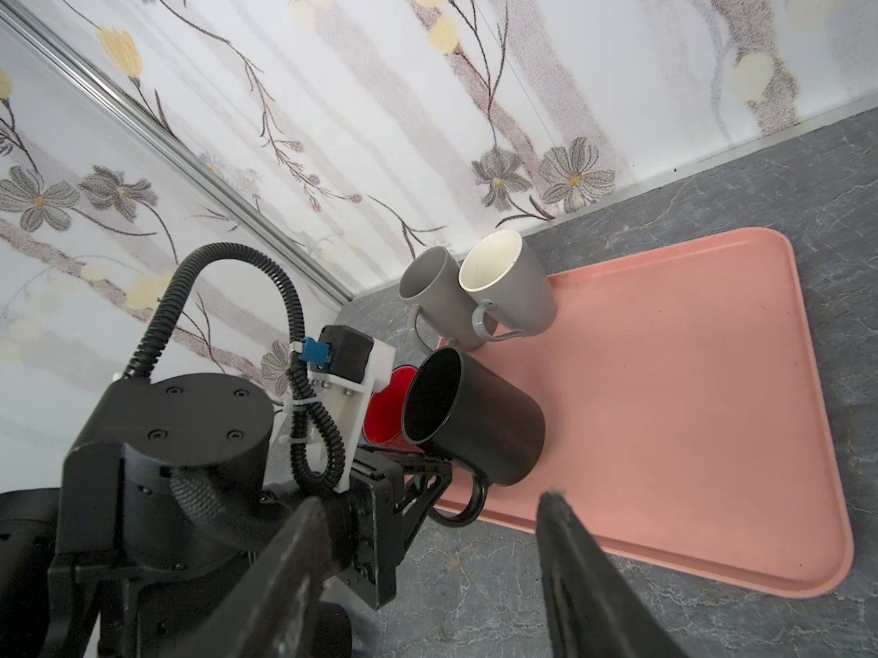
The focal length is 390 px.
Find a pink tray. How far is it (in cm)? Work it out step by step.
Location: (667, 373)
Edges: (611, 261), (675, 568)
Size in pixels = sqrt((675 - 611)**2 + (568 - 261)**2) = 314 px
Real size ~ 27.1 cm
Distance = focal length * real size / size in pixels = 390 * 27.1 / 314 = 33.7 cm
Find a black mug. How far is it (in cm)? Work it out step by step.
Location: (473, 419)
Edges: (403, 404), (517, 481)
Size in pixels = sqrt((517 - 403)**2 + (481 - 404)**2) = 138 px
Real size ~ 11.7 cm
Distance = focal length * real size / size in pixels = 390 * 11.7 / 138 = 33.1 cm
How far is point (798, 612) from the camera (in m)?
0.213
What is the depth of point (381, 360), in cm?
26.4
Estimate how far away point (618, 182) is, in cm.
53.7
